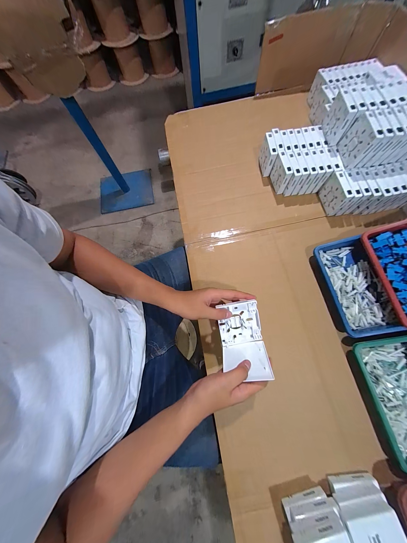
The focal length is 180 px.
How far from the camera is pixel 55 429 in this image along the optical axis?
200mm

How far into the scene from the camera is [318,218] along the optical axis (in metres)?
0.548

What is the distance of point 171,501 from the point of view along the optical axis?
93.5cm

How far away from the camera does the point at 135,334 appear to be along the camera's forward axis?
37.7 centimetres

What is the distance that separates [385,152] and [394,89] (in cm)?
15.4

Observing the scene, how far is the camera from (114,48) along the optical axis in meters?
1.685

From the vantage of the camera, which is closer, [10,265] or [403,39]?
[10,265]

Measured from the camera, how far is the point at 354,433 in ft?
1.248

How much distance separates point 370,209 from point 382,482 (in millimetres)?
636

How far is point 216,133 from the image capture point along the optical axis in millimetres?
673

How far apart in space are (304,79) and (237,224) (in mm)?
709

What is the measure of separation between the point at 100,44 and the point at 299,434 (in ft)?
10.050

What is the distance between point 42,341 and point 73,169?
6.715 feet

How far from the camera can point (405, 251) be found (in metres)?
0.424

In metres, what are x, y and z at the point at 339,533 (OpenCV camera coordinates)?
(0.219, 0.424, 0.288)

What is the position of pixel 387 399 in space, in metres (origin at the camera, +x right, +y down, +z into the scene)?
(0.401, 0.278, 0.389)

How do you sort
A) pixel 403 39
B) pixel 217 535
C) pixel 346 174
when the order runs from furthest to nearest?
pixel 217 535 > pixel 403 39 > pixel 346 174

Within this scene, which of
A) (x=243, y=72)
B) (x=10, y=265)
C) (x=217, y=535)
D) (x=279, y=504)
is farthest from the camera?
(x=243, y=72)

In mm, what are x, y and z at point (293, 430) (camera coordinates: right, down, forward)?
(200, 354, 397)

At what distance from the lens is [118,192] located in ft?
4.930

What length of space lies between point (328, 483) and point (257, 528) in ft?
0.545

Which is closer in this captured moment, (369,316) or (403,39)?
(369,316)

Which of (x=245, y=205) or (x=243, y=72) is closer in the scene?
(x=245, y=205)
